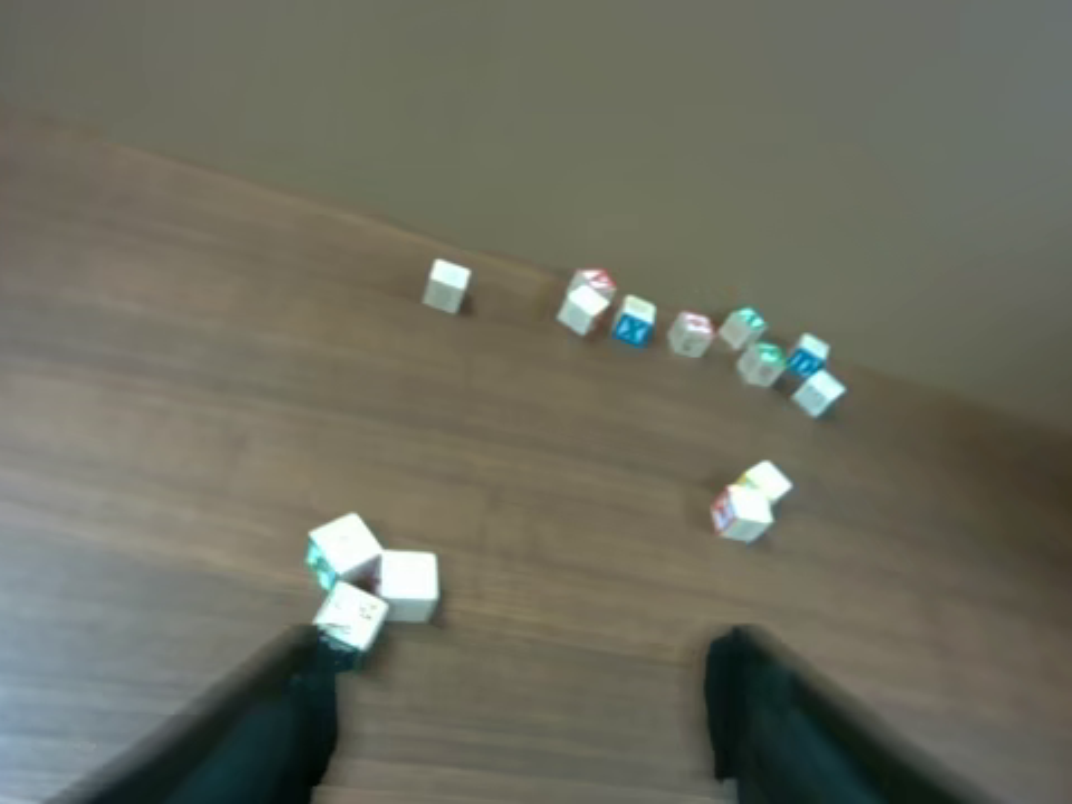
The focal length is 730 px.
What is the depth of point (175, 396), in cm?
46.6
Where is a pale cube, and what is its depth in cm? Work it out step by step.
Location: (742, 517)
Endpoints: (713, 513), (771, 513)
Span in the image = 771 - 713 = 58 px
Actual span ≈ 4.2 cm
Distance from the camera = focal length × actual span / span in the image = 730 × 4.2 / 58 = 52.9 cm
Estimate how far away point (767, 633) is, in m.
0.503
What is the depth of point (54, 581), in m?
0.366
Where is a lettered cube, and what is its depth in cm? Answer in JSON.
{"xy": [633, 327], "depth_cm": 66.2}
